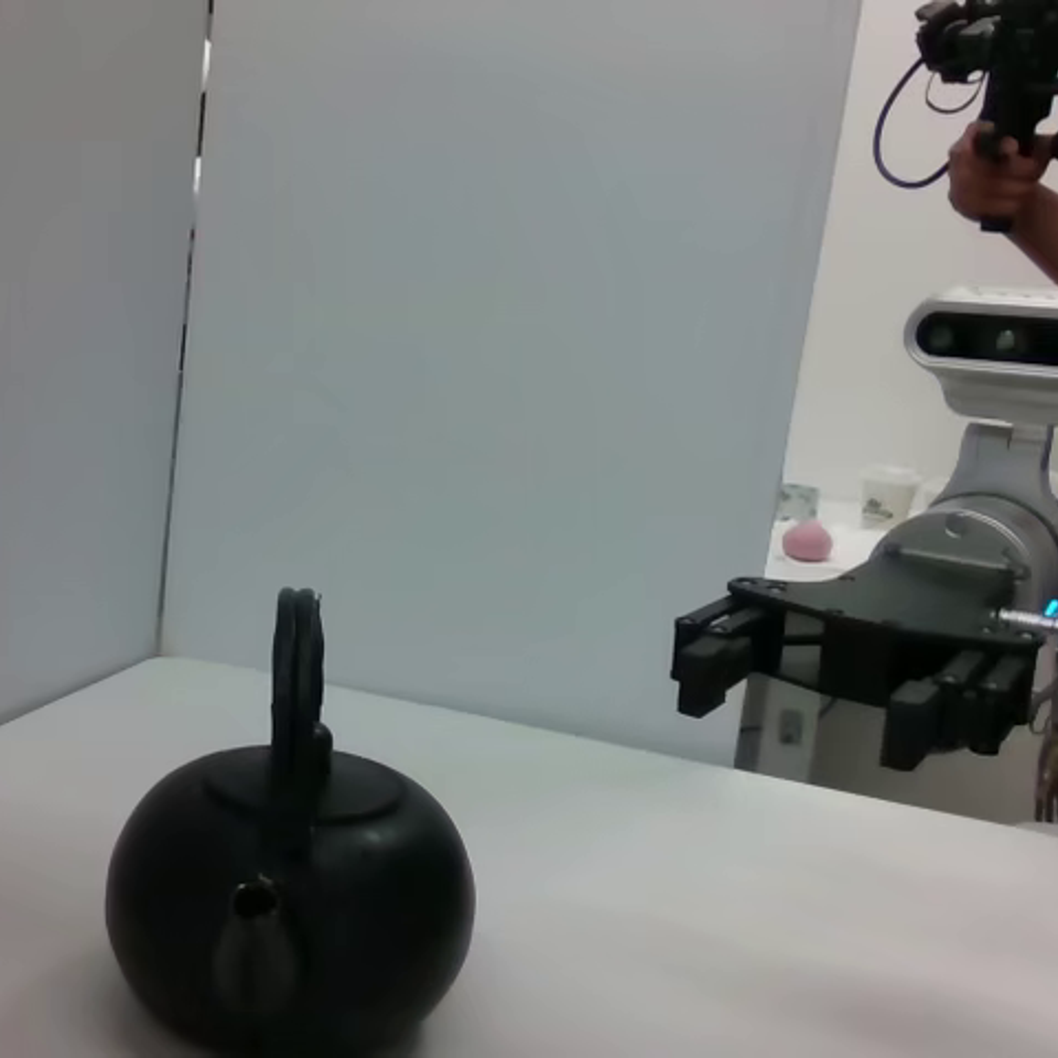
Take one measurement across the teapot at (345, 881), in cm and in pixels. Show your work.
True size: about 12.3 cm
Endpoints: (178, 769), (464, 961)
Size in pixels = sqrt((464 - 178)^2 + (961 - 769)^2) = 344 px
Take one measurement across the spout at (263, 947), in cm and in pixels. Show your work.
True size: about 2.6 cm
Endpoints: (217, 947), (296, 947)
Size in pixels = 296 - 217 = 79 px
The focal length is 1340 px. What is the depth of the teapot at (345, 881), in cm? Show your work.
Distance from the camera = focal length * true size / size in pixels = 1340 * 12.3 / 344 = 47.9 cm
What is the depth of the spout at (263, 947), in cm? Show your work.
Distance from the camera = focal length * true size / size in pixels = 1340 * 2.6 / 79 = 44.1 cm
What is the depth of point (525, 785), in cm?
76.0
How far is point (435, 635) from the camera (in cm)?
88.9
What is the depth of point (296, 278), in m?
0.877
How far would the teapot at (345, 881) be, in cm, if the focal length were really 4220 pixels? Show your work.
Distance from the camera = focal length * true size / size in pixels = 4220 * 12.3 / 344 = 150.9 cm
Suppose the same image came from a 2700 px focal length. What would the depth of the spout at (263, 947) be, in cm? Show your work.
Distance from the camera = focal length * true size / size in pixels = 2700 * 2.6 / 79 = 88.9 cm
